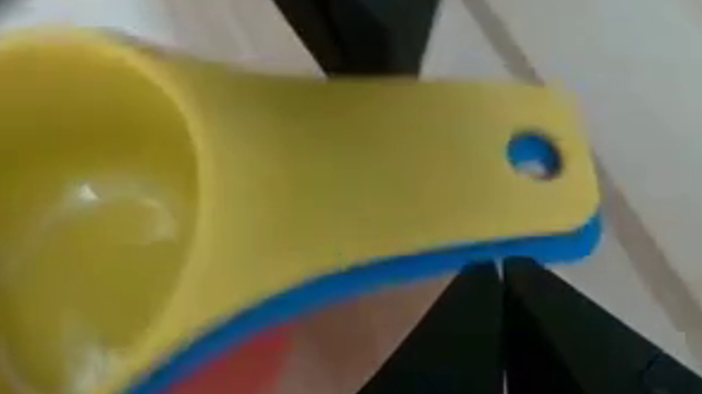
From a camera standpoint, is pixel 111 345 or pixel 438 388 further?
pixel 111 345

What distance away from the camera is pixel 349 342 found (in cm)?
17.4

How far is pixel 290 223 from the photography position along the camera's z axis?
0.13 metres

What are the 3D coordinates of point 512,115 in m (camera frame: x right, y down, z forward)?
(0.031, -0.016, 0.146)

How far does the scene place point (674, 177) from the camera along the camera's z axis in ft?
0.58

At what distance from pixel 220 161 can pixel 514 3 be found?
0.11 meters

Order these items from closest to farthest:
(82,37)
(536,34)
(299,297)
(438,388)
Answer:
(438,388) < (299,297) < (82,37) < (536,34)

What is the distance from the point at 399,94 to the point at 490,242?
0.107ft

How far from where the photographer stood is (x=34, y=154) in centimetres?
17.4

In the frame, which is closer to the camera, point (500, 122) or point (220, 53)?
point (500, 122)

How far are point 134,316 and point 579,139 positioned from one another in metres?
0.10

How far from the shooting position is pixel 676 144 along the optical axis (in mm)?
180

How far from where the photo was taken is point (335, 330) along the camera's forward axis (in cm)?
17.6

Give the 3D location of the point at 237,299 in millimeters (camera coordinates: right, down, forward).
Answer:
(-18, 16, 127)

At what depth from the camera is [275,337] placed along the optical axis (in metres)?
0.18

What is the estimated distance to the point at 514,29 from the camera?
201mm

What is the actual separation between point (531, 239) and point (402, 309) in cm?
4.7

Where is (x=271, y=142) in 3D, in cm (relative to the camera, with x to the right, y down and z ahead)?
(-1.4, -1.0, 13.7)

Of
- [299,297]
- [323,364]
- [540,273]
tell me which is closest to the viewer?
[540,273]

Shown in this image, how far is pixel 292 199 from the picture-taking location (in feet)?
0.44
